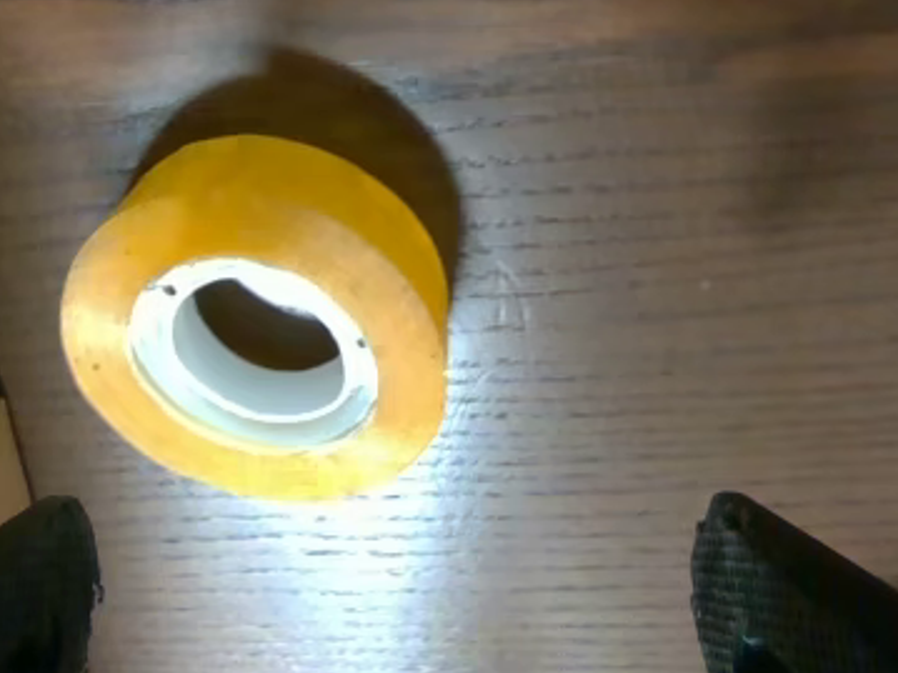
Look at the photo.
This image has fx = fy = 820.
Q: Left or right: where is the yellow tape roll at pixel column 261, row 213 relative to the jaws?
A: left
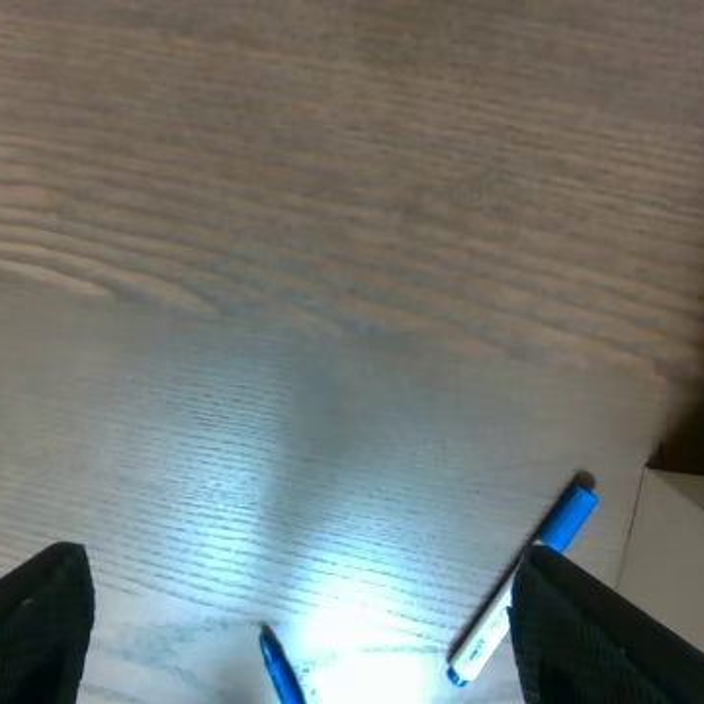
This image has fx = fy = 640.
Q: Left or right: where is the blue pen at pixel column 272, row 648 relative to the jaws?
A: left
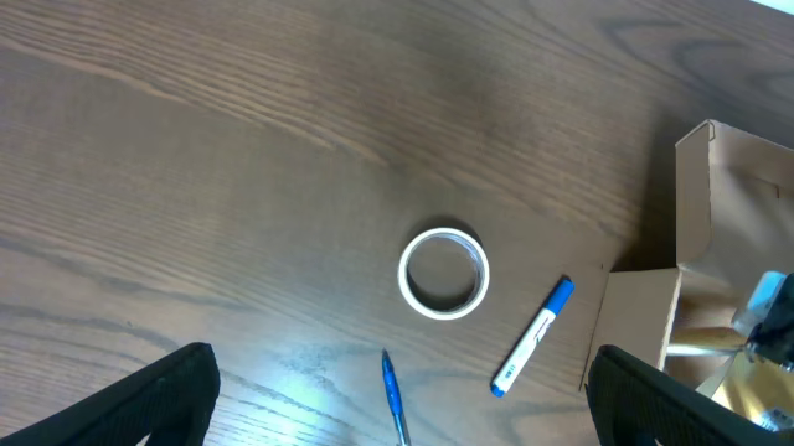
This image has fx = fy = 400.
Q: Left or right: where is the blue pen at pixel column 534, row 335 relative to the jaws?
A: right
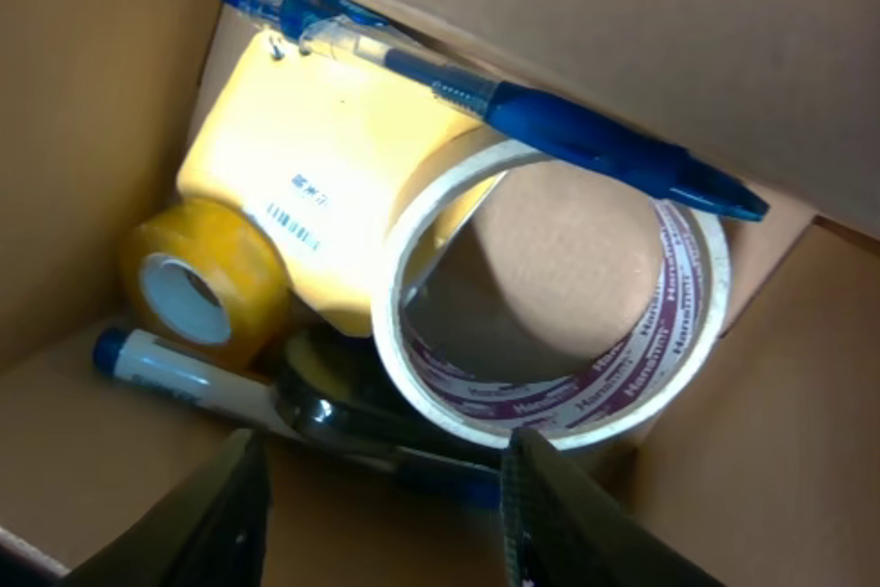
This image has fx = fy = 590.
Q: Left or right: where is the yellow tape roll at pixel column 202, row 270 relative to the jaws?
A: left
